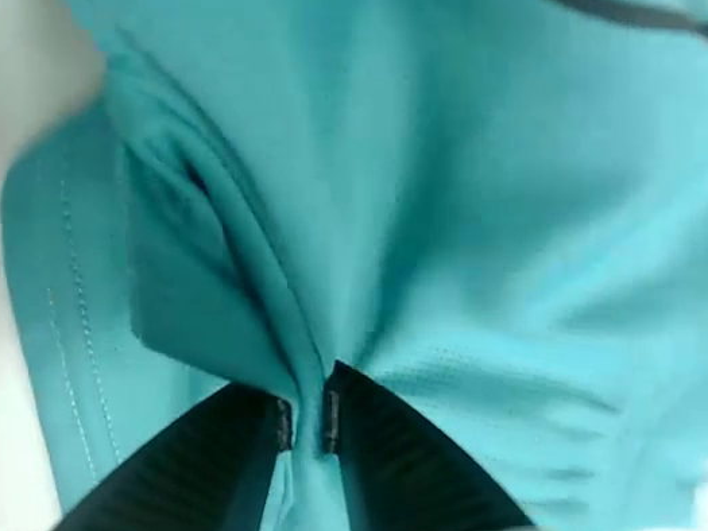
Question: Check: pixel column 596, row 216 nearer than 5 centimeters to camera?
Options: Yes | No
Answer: No

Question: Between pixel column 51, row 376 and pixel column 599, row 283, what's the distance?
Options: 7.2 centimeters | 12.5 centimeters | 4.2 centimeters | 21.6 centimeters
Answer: 12.5 centimeters

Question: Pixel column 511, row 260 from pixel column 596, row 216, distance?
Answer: 2.0 centimeters.

